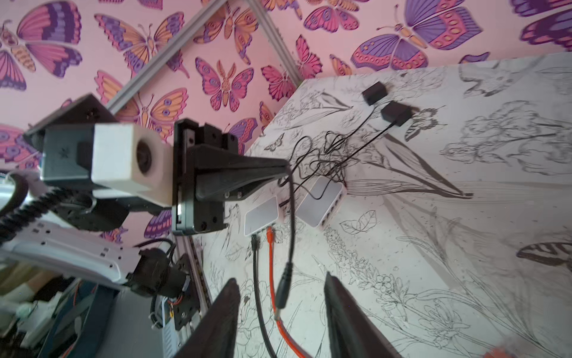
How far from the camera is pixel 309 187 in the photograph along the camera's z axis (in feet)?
1.573

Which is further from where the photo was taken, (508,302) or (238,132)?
(238,132)

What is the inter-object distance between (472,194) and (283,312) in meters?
0.336

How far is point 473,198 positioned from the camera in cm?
28.1

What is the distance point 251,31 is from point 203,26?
0.171 metres

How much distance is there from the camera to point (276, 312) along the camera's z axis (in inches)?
13.78

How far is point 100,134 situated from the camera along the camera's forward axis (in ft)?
0.334

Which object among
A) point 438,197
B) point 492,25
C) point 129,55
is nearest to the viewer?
point 438,197

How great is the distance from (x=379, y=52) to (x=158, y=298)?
2.888ft

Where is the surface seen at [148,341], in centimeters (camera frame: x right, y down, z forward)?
(-32.5, 38.5, 49.6)

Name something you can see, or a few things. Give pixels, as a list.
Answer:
- black barrel plug (283, 288)
- orange cable (270, 245)

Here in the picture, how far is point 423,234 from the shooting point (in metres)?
0.291

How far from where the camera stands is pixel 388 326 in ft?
0.845

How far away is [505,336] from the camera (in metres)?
0.202

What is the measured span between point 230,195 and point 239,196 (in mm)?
13

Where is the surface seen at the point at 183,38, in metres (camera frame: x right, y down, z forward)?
(-0.304, -0.394, 0.628)

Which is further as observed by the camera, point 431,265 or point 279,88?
point 279,88

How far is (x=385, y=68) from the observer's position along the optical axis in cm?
56.8
